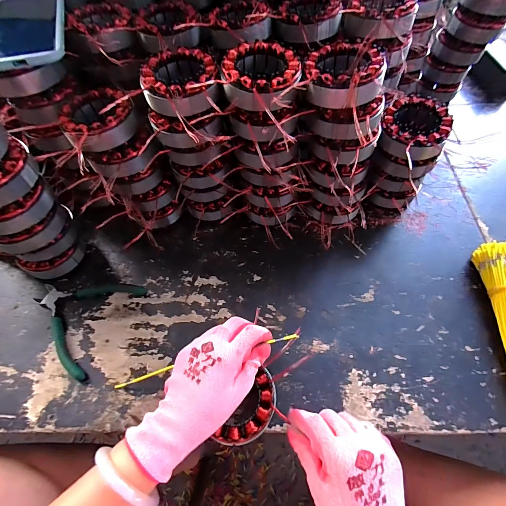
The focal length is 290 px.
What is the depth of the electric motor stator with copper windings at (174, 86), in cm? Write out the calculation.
Opposite edges: (139, 77), (219, 77)
True size ≈ 8.9 cm
Size in the image = 219 - 139 = 80 px
Depth = focal length · true size / size in the image = 290 · 8.9 / 80 = 32.3 cm
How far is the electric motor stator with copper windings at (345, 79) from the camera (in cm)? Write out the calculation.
Opposite edges: (303, 69), (386, 69)
True size ≈ 9.2 cm
Size in the image = 386 - 303 = 83 px
Depth = focal length · true size / size in the image = 290 · 9.2 / 83 = 32.1 cm
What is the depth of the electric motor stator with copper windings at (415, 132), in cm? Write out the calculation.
Opposite edges: (381, 125), (452, 125)
True size ≈ 9.4 cm
Size in the image = 452 - 381 = 71 px
Depth = focal length · true size / size in the image = 290 · 9.4 / 71 = 38.4 cm
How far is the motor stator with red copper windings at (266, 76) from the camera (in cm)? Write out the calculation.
Opposite edges: (221, 76), (301, 76)
True size ≈ 8.9 cm
Size in the image = 301 - 221 = 80 px
Depth = focal length · true size / size in the image = 290 · 8.9 / 80 = 32.3 cm
